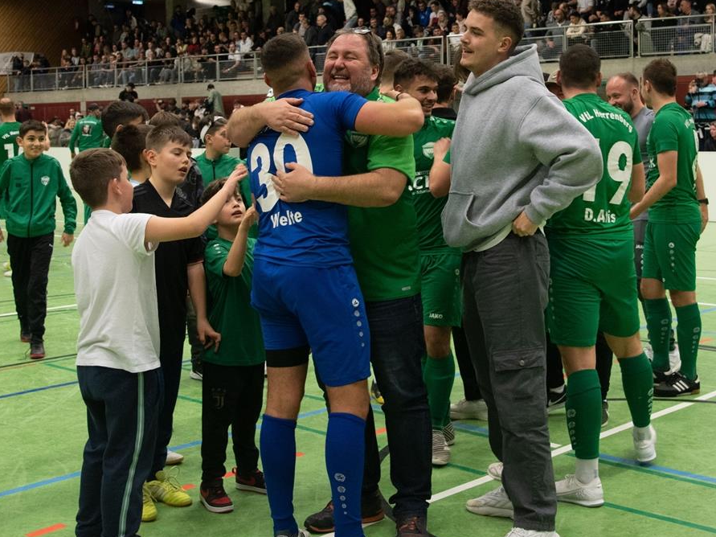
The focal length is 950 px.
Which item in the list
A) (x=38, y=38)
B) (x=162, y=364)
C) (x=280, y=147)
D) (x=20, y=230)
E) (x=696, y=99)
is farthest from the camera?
(x=38, y=38)

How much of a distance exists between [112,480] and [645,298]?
157 inches

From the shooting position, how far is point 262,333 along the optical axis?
4281mm

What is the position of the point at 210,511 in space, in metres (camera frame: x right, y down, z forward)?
(-0.68, 1.13, 4.42)

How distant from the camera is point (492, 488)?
4.68m

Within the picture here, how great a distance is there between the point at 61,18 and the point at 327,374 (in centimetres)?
4115

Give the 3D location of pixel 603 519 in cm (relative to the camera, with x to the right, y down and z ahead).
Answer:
(108, 110, 425)

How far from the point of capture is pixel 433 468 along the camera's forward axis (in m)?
5.00

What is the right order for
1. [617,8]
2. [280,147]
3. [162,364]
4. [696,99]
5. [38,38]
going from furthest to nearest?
[38,38] > [617,8] > [696,99] > [162,364] > [280,147]

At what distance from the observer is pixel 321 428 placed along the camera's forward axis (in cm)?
570

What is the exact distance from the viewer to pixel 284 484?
3768 mm

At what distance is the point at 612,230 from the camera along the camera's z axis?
453cm

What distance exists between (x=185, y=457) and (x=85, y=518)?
139 centimetres

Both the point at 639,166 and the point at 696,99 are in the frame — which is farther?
the point at 696,99

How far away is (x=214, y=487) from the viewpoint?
445cm

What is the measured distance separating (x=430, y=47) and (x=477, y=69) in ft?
63.3

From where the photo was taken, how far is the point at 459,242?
3.92 metres

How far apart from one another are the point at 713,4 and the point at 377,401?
1743 cm

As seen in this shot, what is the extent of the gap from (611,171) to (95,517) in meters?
2.80

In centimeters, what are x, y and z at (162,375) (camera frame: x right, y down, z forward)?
(-86, 47, 415)

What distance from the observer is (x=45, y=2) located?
40.5m

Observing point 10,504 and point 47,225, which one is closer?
point 10,504
